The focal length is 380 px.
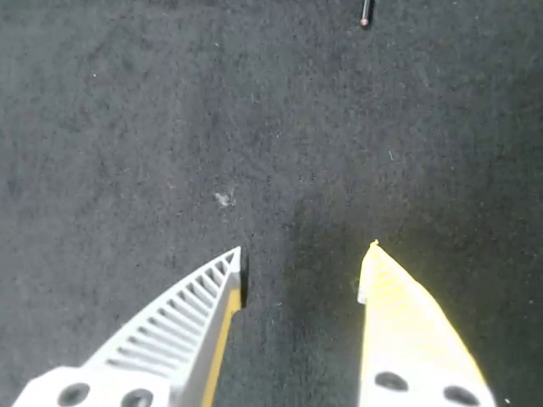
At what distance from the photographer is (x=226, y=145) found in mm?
161

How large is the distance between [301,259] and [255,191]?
33mm

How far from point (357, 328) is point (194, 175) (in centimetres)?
8.9

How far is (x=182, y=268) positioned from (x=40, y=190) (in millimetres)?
74

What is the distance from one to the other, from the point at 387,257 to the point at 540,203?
71mm

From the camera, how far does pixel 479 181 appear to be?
0.479 ft

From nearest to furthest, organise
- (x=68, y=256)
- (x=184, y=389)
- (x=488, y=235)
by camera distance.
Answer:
1. (x=184, y=389)
2. (x=488, y=235)
3. (x=68, y=256)

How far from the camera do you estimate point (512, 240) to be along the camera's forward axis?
0.142m

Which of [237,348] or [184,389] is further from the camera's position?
[237,348]

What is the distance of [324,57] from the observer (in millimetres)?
159

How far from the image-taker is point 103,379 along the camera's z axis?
72 millimetres

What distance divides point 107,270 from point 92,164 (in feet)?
0.150

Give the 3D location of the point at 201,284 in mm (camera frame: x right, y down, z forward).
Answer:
(-18, 25, 112)

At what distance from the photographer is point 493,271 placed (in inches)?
5.59

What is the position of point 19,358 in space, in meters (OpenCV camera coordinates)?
(-0.103, 0.068, 0.163)

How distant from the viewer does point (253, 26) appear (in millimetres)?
165

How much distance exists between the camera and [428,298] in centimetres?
9.9

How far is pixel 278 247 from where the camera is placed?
154 mm

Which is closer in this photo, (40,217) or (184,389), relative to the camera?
(184,389)

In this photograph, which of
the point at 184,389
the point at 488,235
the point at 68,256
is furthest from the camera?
the point at 68,256

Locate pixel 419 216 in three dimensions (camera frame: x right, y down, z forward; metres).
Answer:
(0.060, 0.007, 0.148)

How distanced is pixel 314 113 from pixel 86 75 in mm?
103

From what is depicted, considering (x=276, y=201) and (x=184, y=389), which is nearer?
(x=184, y=389)
